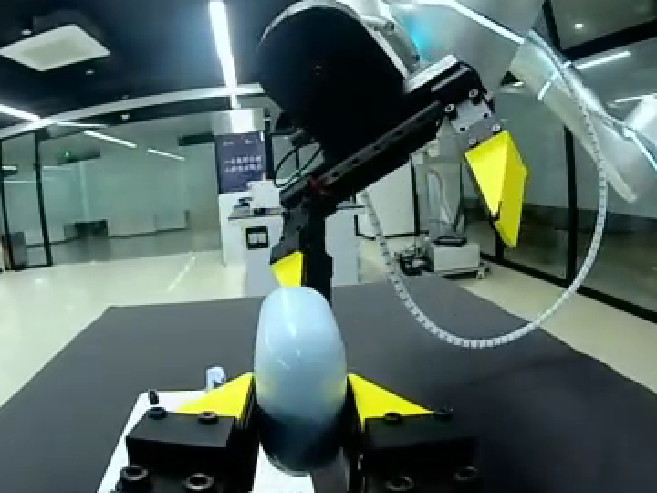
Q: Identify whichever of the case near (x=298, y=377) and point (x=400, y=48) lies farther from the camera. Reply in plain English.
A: My answer is point (x=400, y=48).
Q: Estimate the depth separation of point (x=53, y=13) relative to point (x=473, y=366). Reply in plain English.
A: About 174.4 cm.
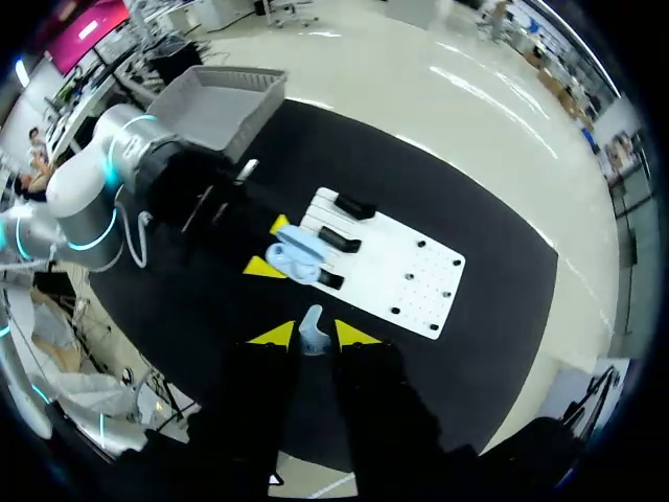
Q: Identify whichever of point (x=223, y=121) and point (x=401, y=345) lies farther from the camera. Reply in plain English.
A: My answer is point (x=223, y=121).
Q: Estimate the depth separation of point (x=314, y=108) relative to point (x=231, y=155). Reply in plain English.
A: About 5.9 cm.
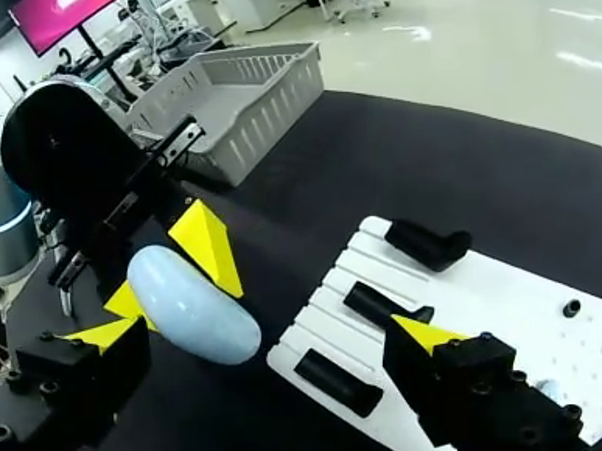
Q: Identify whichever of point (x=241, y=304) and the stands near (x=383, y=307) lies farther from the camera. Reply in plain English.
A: My answer is point (x=241, y=304).
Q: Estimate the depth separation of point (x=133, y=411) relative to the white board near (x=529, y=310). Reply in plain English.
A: About 6.0 cm.
